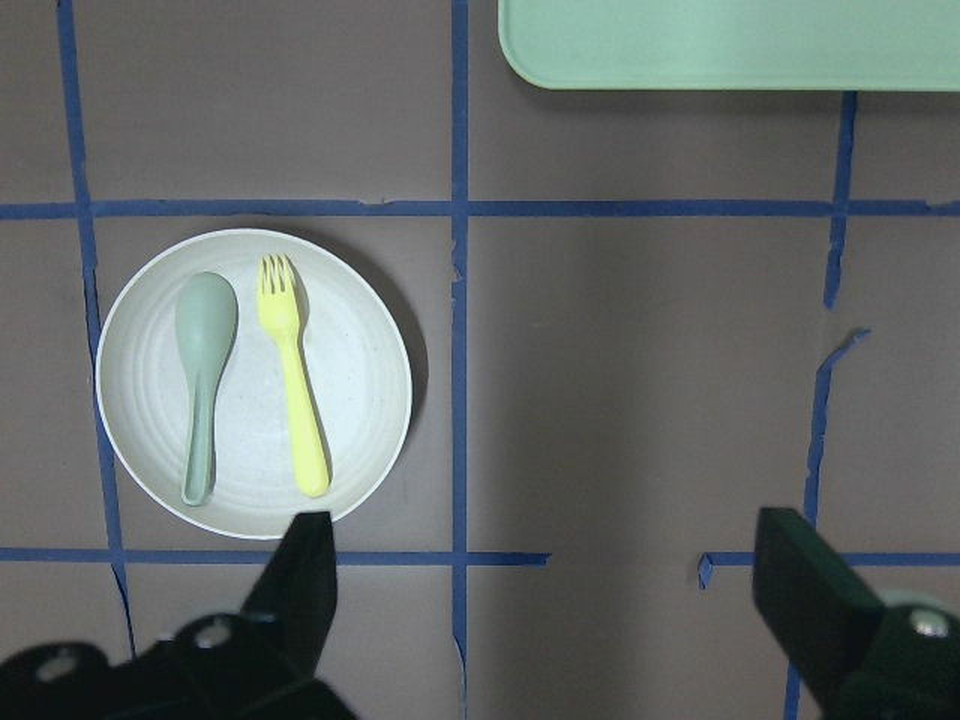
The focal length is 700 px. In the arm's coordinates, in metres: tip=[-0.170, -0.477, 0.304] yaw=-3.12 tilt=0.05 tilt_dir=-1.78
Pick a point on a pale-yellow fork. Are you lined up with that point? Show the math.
Pale-yellow fork: pixel (293, 375)
Going straight down, the gripper lands at: (515, 347)
Gap right in the picture ≈ -0.142 m
Gap up in the picture ≈ -0.015 m
Picture right, in the arm's axes = (cos(yaw), sin(yaw)) = (cos(-3.12), sin(-3.12)) = (-1.000, -0.022)
Picture up, in the arm's axes = (-sin(yaw), cos(yaw)) = (0.022, -1.000)
Move = gap right × picture right + gap up × picture up = -0.142 × (-1.000, -0.022) + (-0.015) × (0.022, -1.000) = (0.142, 0.018) m
Target = tip + move = (-0.170, -0.477) + (0.142, 0.018) = (-0.028, -0.459) m
Length of the move = √(0.142² + 0.018²) = 0.143 m
Lined up (within 0.02 m)? 0.143 ≥ 0.02, so no
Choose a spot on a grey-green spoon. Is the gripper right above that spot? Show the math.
Grey-green spoon: pixel (200, 375)
Going straight down, the gripper lands at: (515, 347)
Gap right in the picture ≈ -0.201 m
Gap up in the picture ≈ -0.015 m
Picture right, in the arm's axes = (cos(yaw), sin(yaw)) = (cos(-3.12), sin(-3.12)) = (-1.000, -0.022)
Picture up, in the arm's axes = (-sin(yaw), cos(yaw)) = (0.022, -1.000)
Move = gap right × picture right + gap up × picture up = -0.201 × (-1.000, -0.022) + (-0.015) × (0.022, -1.000) = (0.201, 0.019) m
Target = tip + move = (-0.170, -0.477) + (0.201, 0.019) = (0.031, -0.458) m
Length of the move = √(0.201² + 0.019²) = 0.202 m
Lined up (within 0.02 m)? 0.202 ≥ 0.02, so no
